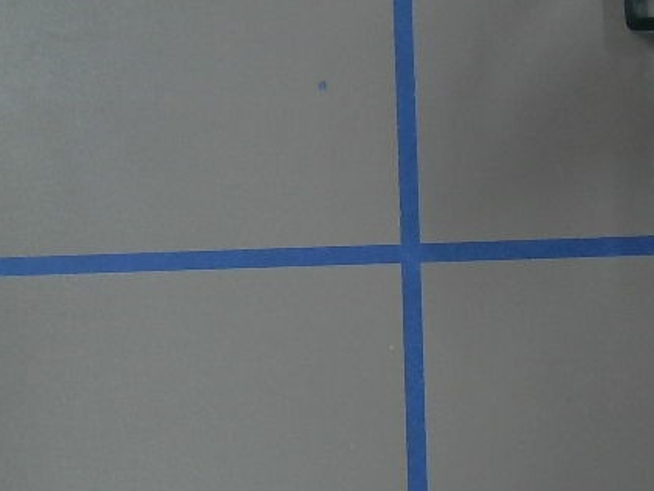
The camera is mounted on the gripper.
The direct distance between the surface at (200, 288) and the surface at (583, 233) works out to 20.4 cm.
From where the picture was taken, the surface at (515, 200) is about 37.5 cm away.
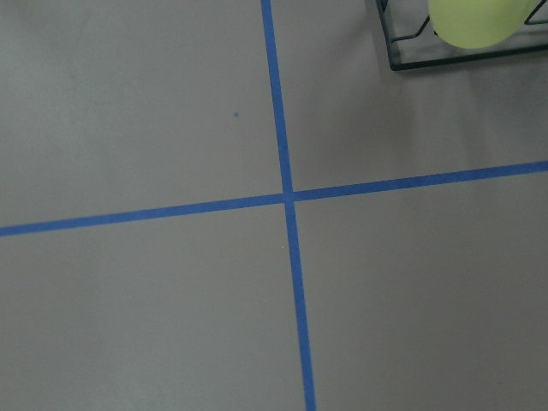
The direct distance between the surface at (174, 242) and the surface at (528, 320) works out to 35.0 cm.
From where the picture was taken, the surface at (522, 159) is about 37.8 cm away.
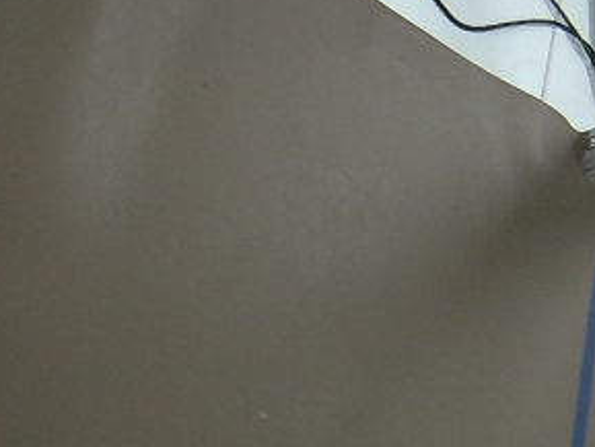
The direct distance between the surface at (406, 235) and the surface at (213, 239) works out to 12.0 cm.
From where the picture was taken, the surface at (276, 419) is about 45.8 cm away.
